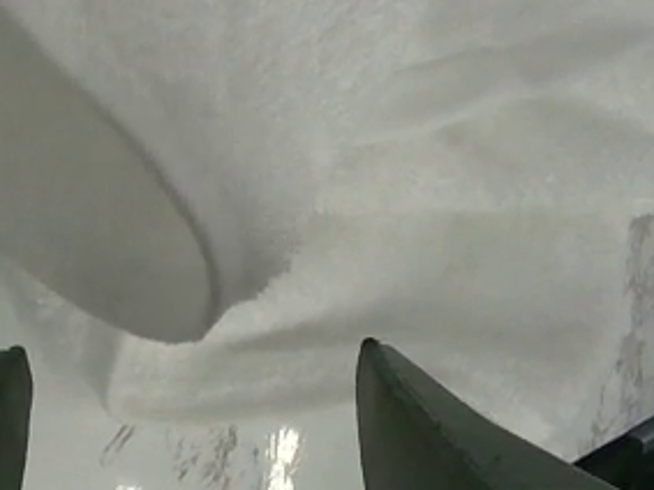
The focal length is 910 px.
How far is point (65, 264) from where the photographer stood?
0.465 ft

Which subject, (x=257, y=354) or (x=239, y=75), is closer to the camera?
(x=239, y=75)

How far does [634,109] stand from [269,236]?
0.207 meters

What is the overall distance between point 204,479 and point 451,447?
0.173 m

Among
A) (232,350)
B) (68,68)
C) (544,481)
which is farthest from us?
(232,350)

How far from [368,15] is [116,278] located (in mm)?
65

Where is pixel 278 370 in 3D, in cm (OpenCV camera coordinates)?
(-1.5, 3.8, 27.3)

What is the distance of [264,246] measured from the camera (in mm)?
143

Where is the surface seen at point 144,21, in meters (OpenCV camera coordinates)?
(-0.026, -0.031, 0.125)

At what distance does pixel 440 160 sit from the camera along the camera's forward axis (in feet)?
0.844

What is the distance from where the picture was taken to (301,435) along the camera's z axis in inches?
11.43

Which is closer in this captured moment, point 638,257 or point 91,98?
point 91,98

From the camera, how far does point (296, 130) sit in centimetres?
15.2

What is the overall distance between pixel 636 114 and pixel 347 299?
11.6 cm

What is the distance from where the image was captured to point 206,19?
0.135 meters

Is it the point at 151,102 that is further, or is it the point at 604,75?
the point at 604,75

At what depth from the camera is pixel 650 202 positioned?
1.087 feet

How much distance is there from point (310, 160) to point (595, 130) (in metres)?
0.171

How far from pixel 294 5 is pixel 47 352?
10.6cm

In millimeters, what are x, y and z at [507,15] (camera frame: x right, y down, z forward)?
(52, -67, 276)

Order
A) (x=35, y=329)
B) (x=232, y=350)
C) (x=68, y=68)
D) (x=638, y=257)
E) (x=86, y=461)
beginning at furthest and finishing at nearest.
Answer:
(x=638, y=257) > (x=232, y=350) > (x=86, y=461) > (x=35, y=329) > (x=68, y=68)

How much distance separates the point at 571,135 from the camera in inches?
11.58

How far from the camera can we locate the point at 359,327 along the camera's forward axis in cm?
29.6
